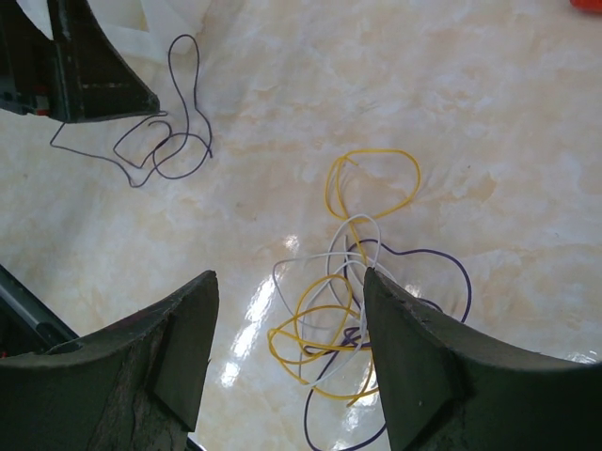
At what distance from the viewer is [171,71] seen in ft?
1.361

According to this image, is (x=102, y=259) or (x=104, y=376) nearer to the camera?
(x=104, y=376)

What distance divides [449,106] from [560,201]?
10.2cm

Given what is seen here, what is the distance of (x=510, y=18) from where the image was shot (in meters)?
0.273

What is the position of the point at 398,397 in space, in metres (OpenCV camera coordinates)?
(0.027, 0.047, 0.101)

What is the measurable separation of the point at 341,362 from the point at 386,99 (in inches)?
8.28

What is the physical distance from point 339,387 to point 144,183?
0.286 metres

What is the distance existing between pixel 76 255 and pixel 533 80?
46.8cm

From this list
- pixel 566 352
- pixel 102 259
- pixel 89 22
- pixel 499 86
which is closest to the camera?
pixel 566 352

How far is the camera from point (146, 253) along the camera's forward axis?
37.2 centimetres

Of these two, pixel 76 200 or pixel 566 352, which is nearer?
pixel 566 352

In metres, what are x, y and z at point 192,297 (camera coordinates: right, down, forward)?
(-0.033, 0.021, 0.110)

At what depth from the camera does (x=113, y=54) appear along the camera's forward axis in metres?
0.262

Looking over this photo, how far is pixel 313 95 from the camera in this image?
0.330 meters

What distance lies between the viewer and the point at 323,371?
27.4 centimetres

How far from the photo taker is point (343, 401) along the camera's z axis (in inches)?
10.38

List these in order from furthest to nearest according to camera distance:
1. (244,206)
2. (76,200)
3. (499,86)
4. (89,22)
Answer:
(76,200) → (244,206) → (499,86) → (89,22)

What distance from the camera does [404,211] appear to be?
275mm

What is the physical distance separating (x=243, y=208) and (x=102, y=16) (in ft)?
0.958

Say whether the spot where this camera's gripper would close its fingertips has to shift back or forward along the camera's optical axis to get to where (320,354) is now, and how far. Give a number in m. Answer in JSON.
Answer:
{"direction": "forward", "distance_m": 0.119}

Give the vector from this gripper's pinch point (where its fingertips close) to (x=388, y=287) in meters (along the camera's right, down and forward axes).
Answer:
(0.032, -0.001, -0.029)

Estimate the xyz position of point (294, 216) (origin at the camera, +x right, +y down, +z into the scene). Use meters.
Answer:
(-0.005, -0.010, 0.312)

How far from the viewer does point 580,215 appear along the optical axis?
0.752 feet

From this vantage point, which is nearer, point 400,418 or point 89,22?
point 400,418

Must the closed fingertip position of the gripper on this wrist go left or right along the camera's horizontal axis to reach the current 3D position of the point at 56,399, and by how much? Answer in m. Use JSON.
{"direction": "left", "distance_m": 0.029}

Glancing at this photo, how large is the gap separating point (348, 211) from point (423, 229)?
5.9cm

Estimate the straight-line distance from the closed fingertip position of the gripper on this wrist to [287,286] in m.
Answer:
0.154
